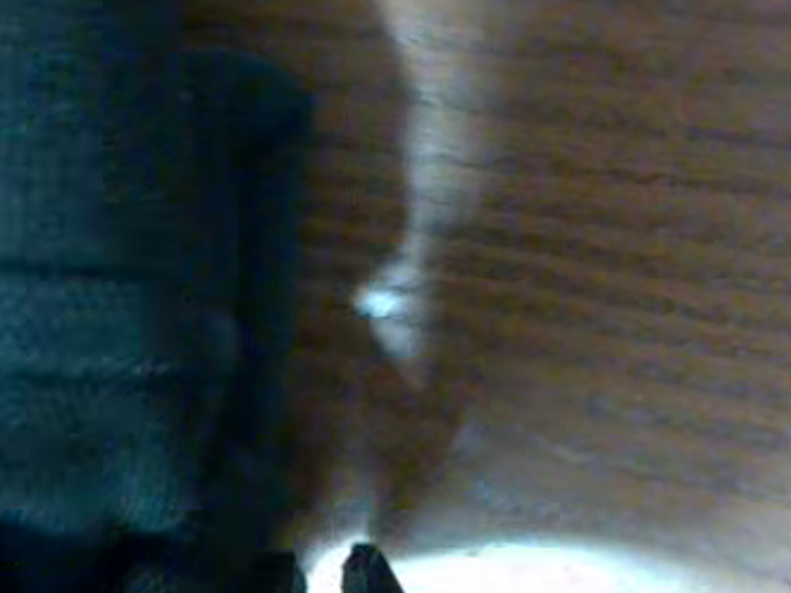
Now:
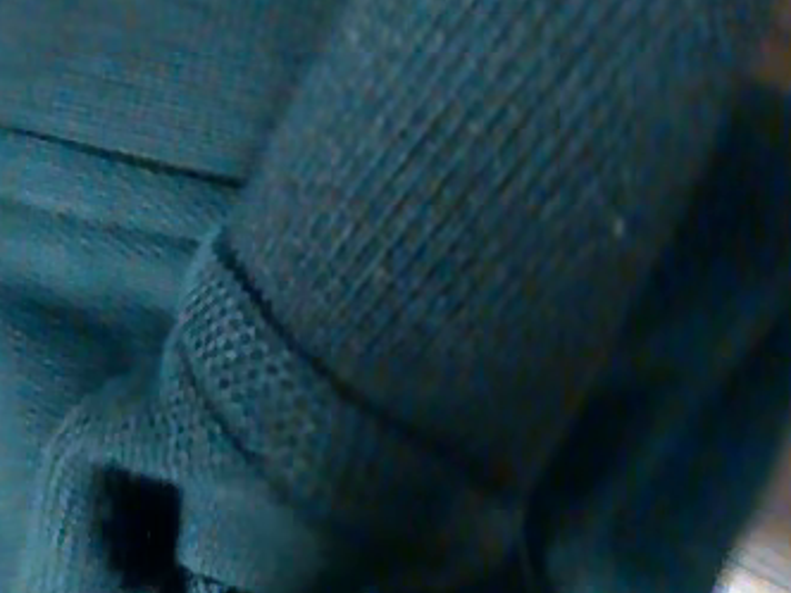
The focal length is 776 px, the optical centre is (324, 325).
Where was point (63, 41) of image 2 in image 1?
out of view
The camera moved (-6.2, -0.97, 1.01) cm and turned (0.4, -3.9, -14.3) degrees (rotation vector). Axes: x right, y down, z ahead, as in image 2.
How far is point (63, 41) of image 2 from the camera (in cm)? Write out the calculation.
Same point in image 1: out of view, so can't triangulate
Depth: about 11.6 cm
